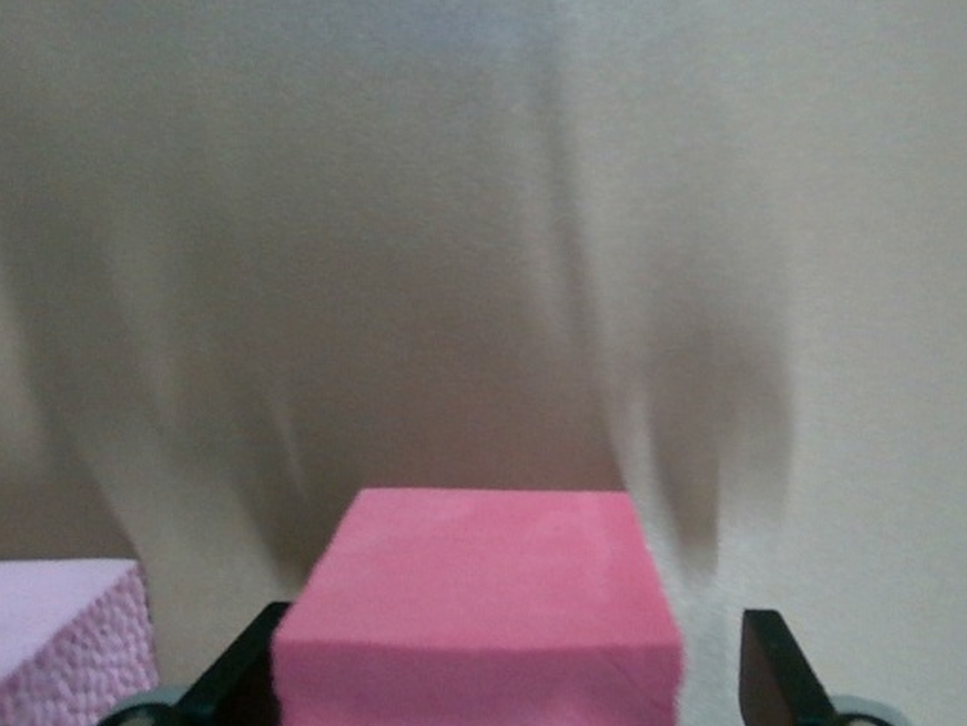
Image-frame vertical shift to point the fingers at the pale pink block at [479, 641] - up
